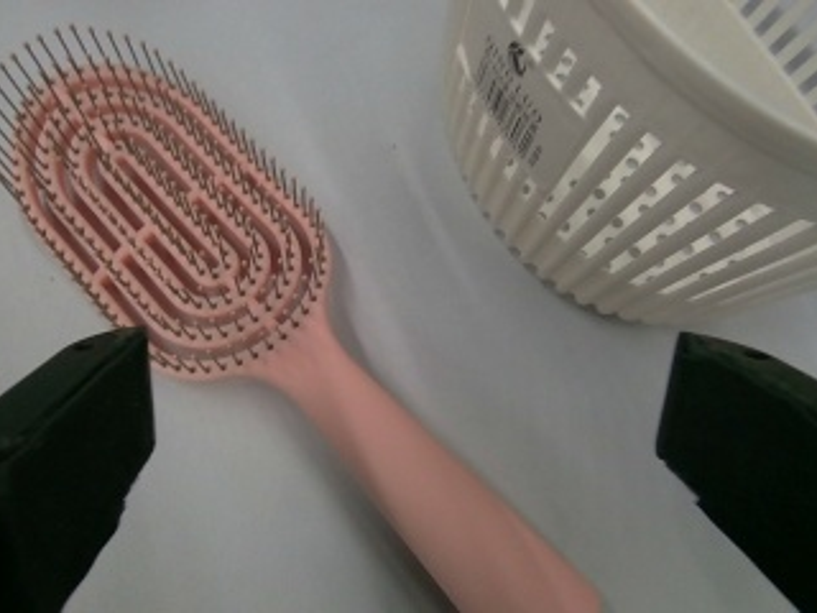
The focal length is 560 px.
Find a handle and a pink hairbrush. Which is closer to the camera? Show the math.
Handle: at (494, 565), depth ≈ 13.8 cm
Pink hairbrush: at (167, 210), depth ≈ 18.0 cm
Compare the depths: 13.8 < 18.0
Closer: handle
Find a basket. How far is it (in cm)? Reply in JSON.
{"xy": [670, 123], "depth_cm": 10.2}
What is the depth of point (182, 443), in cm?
16.9
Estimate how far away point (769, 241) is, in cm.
11.9
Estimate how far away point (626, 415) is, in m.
0.175
